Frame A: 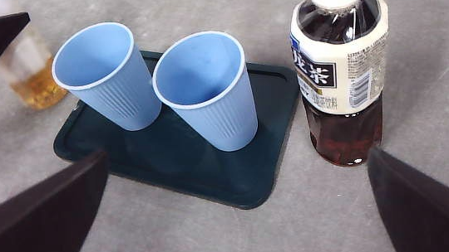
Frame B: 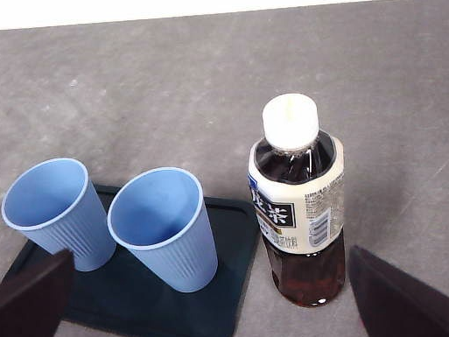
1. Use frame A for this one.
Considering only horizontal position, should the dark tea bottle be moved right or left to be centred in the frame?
left
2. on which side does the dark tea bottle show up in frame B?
right
